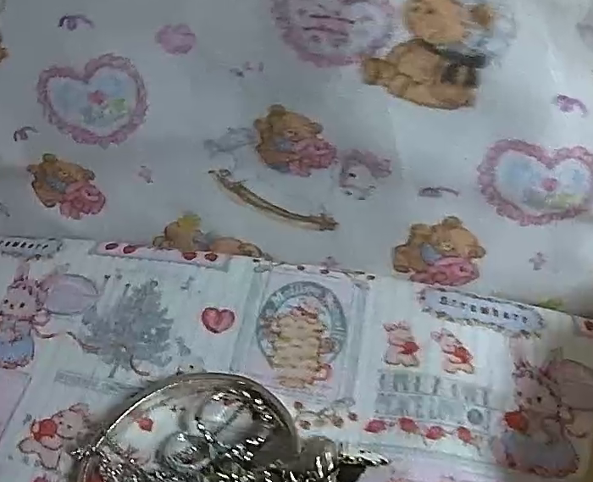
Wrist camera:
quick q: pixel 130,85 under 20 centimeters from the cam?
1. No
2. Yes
2. Yes
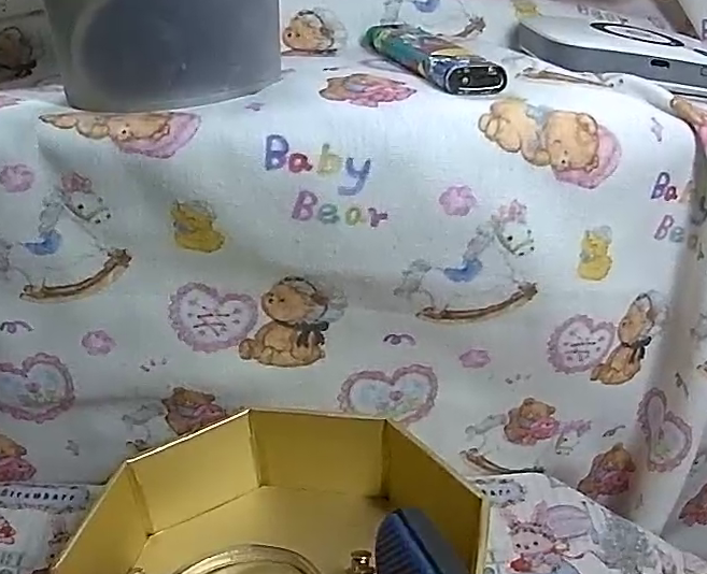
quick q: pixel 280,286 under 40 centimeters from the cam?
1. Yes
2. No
1. Yes
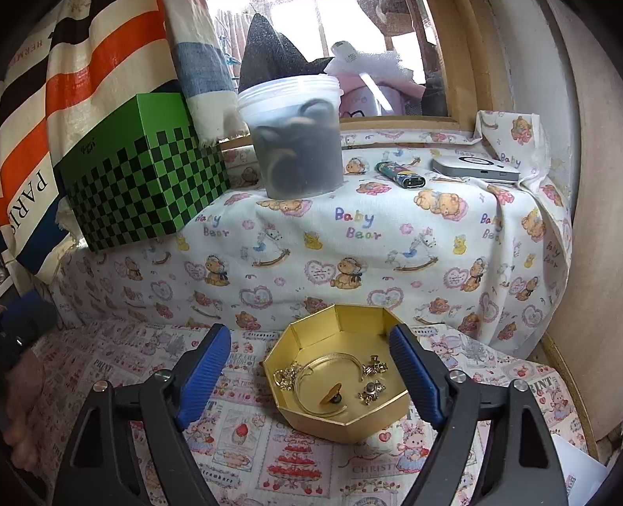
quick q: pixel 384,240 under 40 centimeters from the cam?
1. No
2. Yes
2. Yes
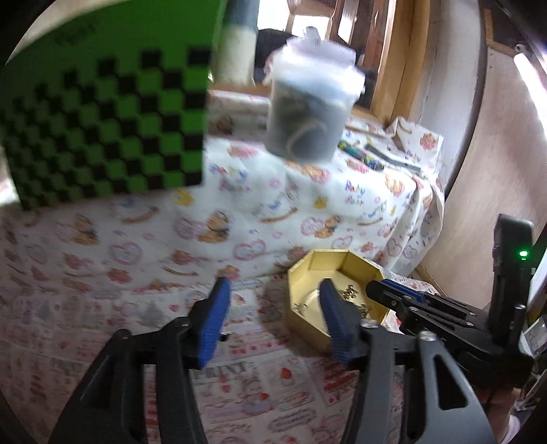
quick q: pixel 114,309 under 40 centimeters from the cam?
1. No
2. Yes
2. Yes
